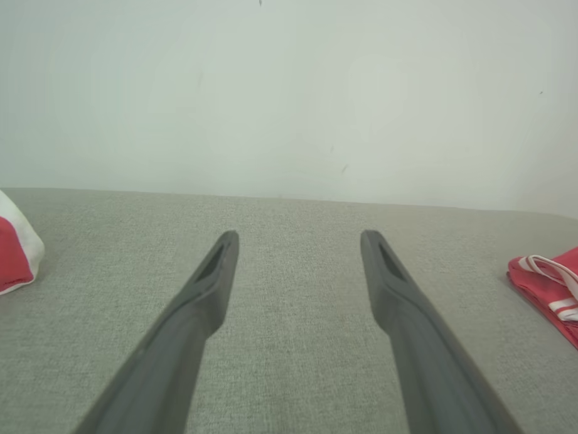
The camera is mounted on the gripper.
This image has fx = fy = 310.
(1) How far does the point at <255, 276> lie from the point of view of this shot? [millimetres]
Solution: 249 mm.
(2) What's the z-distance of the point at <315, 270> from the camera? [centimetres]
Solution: 26.7 cm.
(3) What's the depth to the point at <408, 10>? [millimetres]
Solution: 484 mm.
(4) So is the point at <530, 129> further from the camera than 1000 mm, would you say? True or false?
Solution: False.
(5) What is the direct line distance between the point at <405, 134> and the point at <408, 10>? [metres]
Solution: 0.198 m.
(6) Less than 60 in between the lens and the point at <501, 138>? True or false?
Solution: True.
